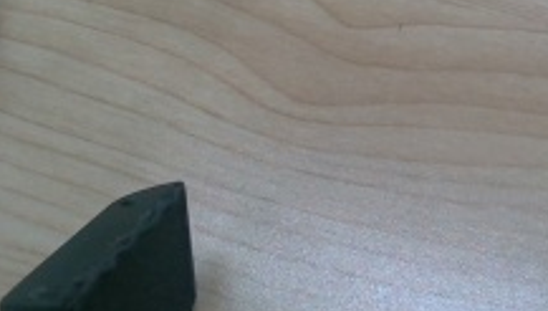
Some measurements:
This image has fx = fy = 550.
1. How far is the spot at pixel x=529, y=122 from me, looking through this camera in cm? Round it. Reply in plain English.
The distance from the camera to the spot at pixel x=529, y=122 is 11 cm.
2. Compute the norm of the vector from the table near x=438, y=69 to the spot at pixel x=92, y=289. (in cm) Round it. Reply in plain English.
The table near x=438, y=69 and the spot at pixel x=92, y=289 are 9 cm apart.
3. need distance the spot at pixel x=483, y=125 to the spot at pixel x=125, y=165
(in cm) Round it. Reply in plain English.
The spot at pixel x=483, y=125 and the spot at pixel x=125, y=165 sit about 8 cm from each other.
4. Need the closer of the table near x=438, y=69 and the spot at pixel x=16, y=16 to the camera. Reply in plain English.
Checking the table near x=438, y=69 against the spot at pixel x=16, y=16, the one with less depth is the table near x=438, y=69.
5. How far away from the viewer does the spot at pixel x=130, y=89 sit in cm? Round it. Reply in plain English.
Along the camera's viewing axis, the spot at pixel x=130, y=89 is 13 cm out.
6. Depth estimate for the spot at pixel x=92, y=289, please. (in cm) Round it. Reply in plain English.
The estimated depth of the spot at pixel x=92, y=289 from the camera is 6 cm.
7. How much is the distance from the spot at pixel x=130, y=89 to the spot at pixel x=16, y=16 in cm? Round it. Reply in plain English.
The spot at pixel x=130, y=89 and the spot at pixel x=16, y=16 sit about 4 cm from each other.
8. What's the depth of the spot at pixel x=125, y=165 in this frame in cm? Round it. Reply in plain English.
The spot at pixel x=125, y=165 sits 12 cm from the camera.
